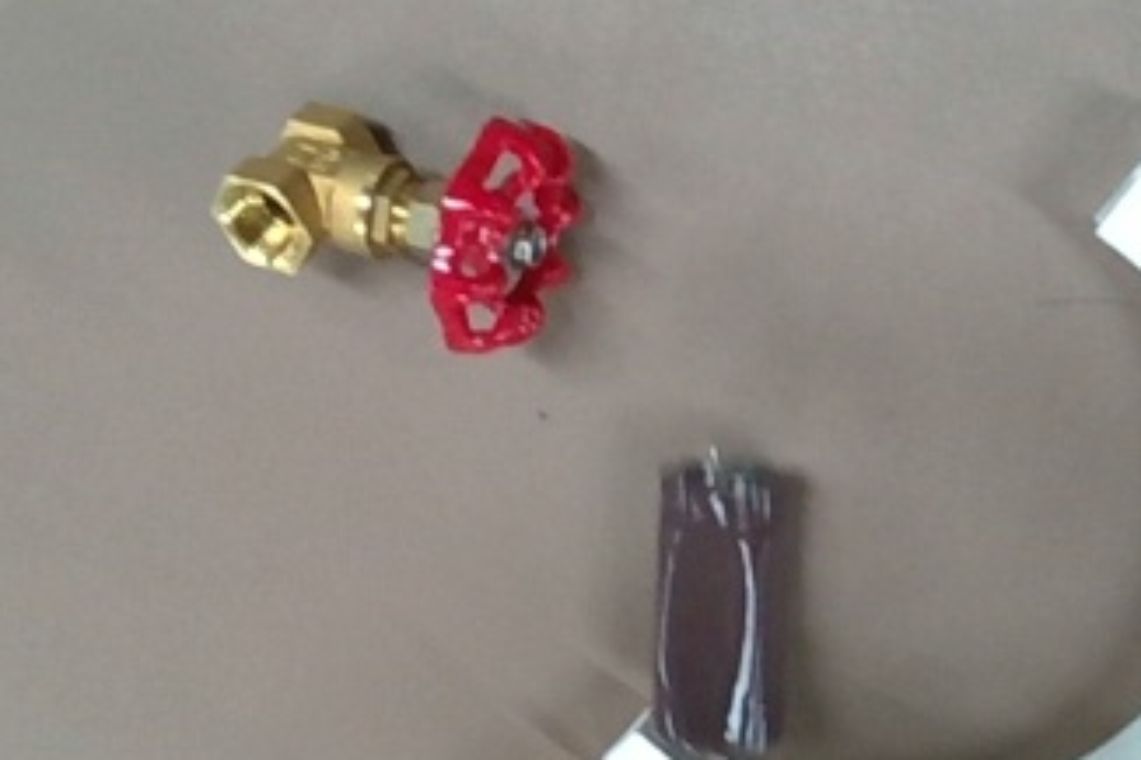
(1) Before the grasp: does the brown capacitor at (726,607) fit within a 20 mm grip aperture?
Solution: No
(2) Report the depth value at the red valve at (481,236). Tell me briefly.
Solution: About 275 mm.
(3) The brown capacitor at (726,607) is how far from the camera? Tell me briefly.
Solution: Somewhere near 304 mm.
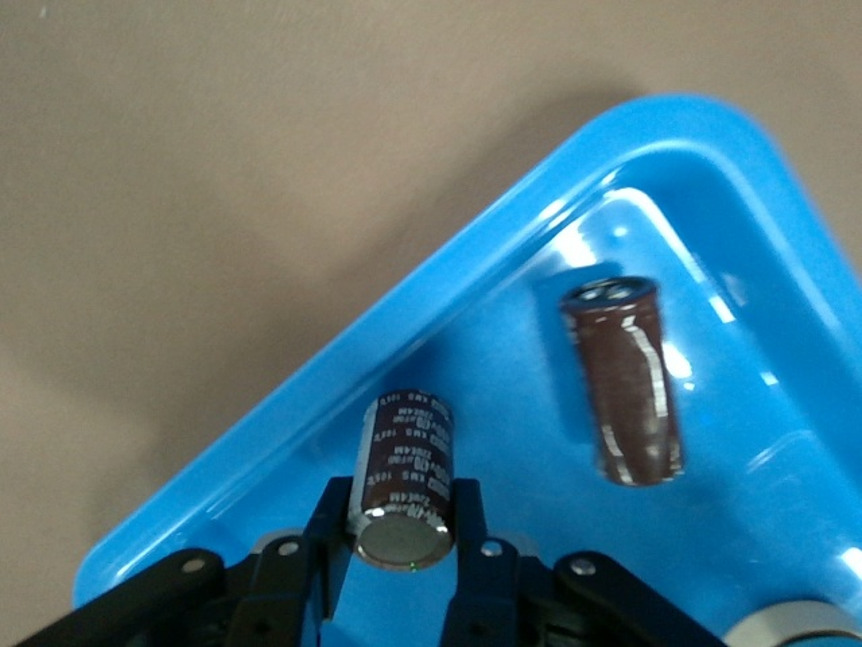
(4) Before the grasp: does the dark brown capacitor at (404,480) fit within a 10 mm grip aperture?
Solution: No
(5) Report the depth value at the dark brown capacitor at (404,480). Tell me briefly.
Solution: About 138 mm.
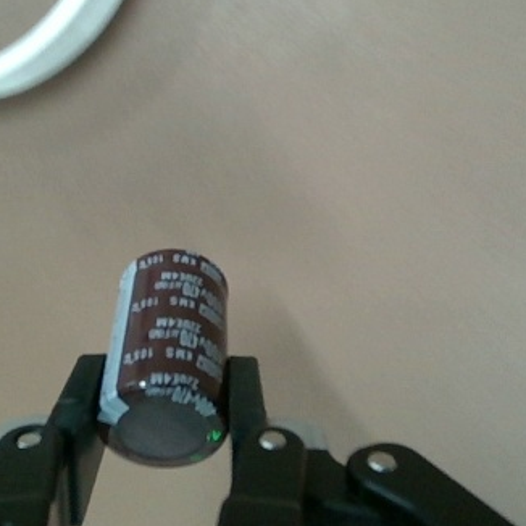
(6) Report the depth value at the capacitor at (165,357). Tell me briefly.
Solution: About 136 mm.
